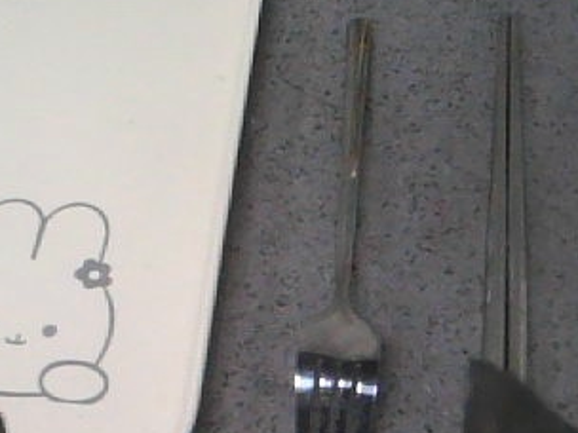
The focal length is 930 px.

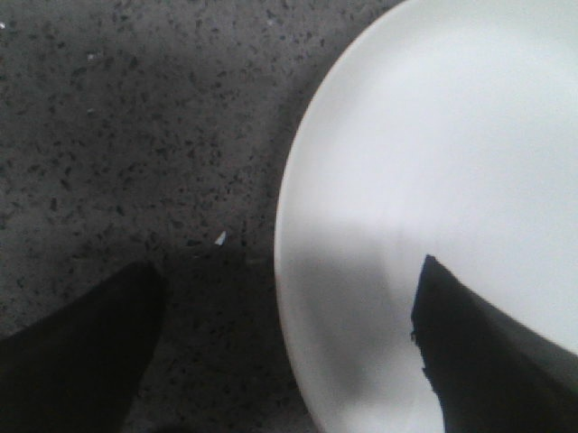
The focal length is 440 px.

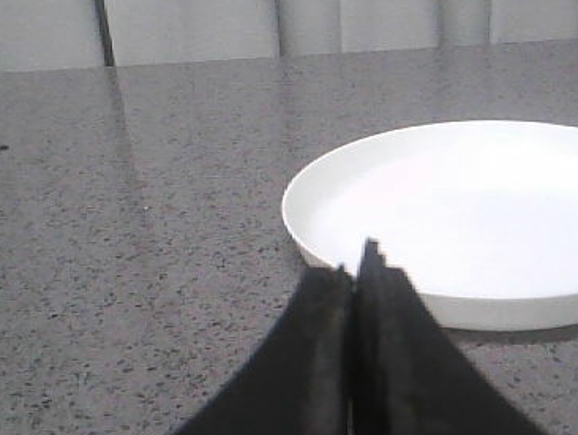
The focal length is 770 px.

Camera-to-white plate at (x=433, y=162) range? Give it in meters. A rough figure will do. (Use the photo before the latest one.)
0.16 m
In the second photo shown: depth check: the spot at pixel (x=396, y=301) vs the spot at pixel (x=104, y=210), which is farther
the spot at pixel (x=396, y=301)
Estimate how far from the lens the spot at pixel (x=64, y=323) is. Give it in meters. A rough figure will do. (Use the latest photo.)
0.32 m
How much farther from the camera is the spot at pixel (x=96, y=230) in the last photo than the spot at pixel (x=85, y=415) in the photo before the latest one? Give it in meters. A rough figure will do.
0.31 m
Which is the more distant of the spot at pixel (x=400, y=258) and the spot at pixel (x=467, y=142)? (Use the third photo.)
the spot at pixel (x=467, y=142)
